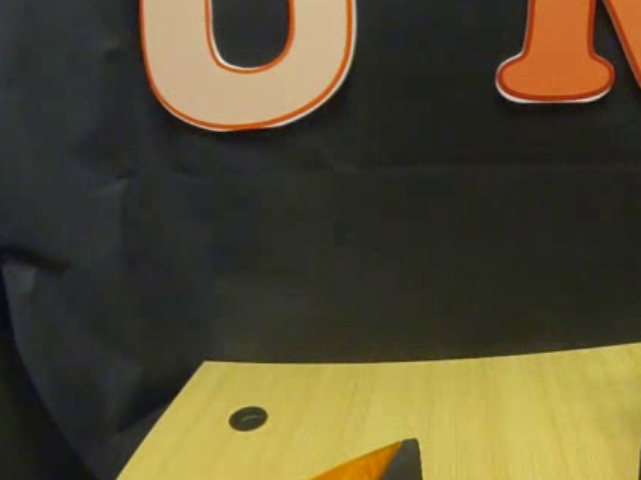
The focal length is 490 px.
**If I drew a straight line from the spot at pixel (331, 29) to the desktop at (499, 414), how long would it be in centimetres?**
48.2 cm

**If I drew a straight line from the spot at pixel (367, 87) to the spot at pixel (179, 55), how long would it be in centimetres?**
20.5 cm

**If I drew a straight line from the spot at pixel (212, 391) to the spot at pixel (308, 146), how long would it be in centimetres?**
39.7 cm

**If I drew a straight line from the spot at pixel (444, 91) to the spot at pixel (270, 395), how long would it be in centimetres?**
46.2 cm

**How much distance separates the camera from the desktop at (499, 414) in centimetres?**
48.0 cm

